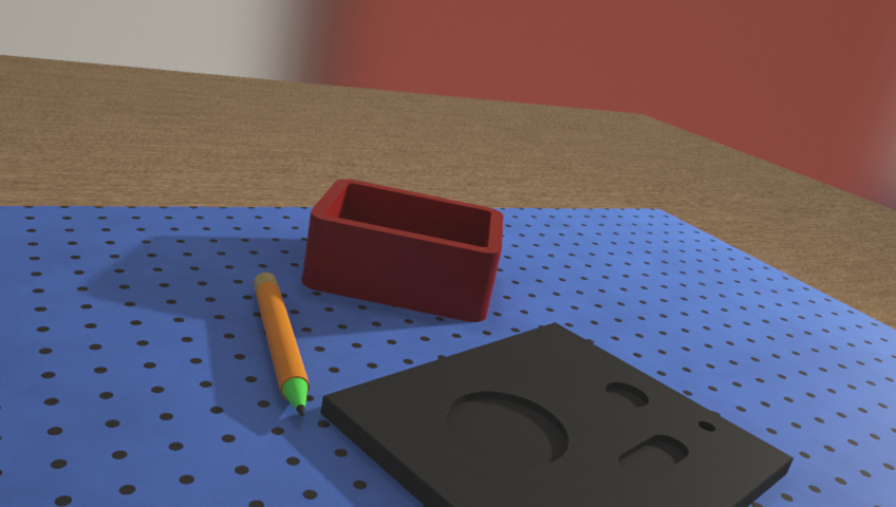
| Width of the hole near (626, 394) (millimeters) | 22 |
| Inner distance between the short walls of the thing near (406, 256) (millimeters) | 95 |
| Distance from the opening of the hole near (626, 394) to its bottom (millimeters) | 4 |
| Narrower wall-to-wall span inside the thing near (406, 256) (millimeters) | 70 |
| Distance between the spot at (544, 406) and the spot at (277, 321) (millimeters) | 134 |
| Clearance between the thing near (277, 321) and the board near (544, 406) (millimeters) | 6 |
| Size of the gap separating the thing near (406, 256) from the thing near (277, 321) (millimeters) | 21 |
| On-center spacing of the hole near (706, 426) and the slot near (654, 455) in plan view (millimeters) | 46 |
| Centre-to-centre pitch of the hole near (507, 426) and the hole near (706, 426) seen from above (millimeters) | 102 |
